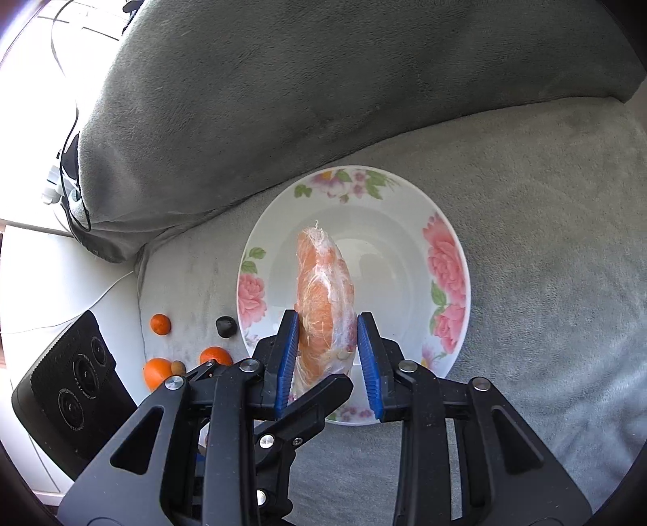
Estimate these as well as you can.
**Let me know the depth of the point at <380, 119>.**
Roughly 0.164 metres.

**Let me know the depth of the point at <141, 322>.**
Roughly 0.439 metres.

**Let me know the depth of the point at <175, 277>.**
Roughly 0.347 metres.

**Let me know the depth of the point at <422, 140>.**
Roughly 0.168 metres.

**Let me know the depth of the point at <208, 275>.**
Roughly 0.292 metres.

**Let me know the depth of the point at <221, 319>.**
Roughly 0.247 metres.

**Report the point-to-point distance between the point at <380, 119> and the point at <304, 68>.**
I'd say 0.075 metres.

